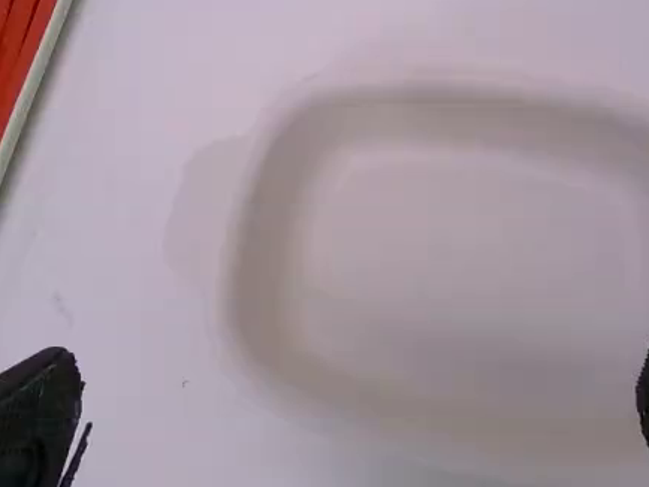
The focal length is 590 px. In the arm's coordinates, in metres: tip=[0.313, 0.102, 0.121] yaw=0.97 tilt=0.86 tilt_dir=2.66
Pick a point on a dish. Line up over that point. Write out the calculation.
Dish: at (476, 103)
Spot straight below the gripper: (418, 394)
Error right in the picture ≈ 0.032 m
Error up in the picture ≈ 0.115 m
Picture right, in the arm's axes = (cos(yaw), sin(yaw)) = (cos(0.97), sin(0.97)) = (0.565, 0.825)
Picture up, in the arm's axes = (-sin(yaw), cos(yaw)) = (-0.825, 0.565)
Move = error right * picture right + error up * picture up = 0.032 * (0.565, 0.825) + 0.115 * (-0.825, 0.565) = (-0.077, 0.091) m
Target = tip + move = (0.313, 0.102) + (-0.077, 0.091) = (0.236, 0.193) m
Length of the move = sqrt((-0.077)^2 + 0.091^2) = 0.119 m
Already lined up (within 0.02 m)? 0.119 >= 0.02, so no
